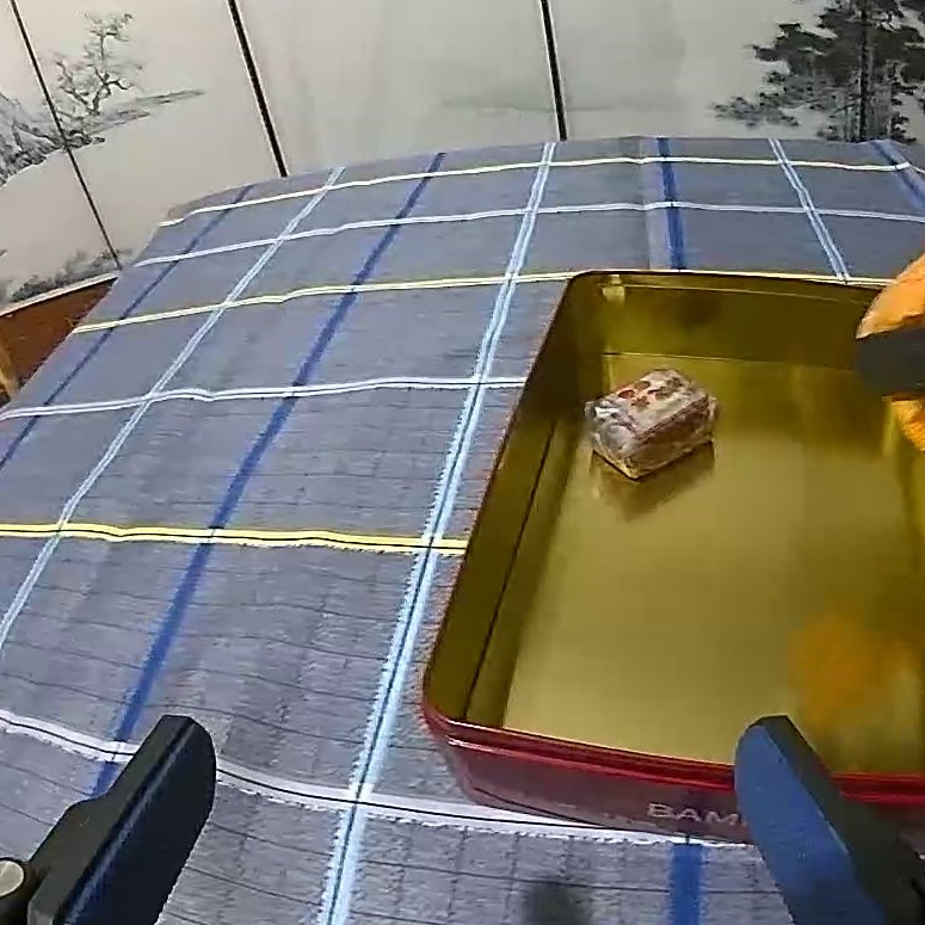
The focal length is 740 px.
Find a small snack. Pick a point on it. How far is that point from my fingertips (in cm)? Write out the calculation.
Where the fingertips would meet: at (475, 717), depth ~ 13.1 cm
Small snack: at (649, 421), depth ~ 28.7 cm
Forward = object depth - fingertip depth = 28.7 - 13.1 = 15.6 cm
Right of the fingertips ~ 6.9 cm
Down from the fingertips ~ -7.6 cm
Distance = sqrt(forward**2 + right**2 + down**2) = sqrt(15.6**2 + 6.9**2 + (-7.6)**2) = 18.7 cm
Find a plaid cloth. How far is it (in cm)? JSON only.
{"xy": [219, 513], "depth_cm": 33.0}
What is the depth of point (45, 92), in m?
1.089
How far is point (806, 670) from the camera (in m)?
0.226
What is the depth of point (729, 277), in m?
0.311
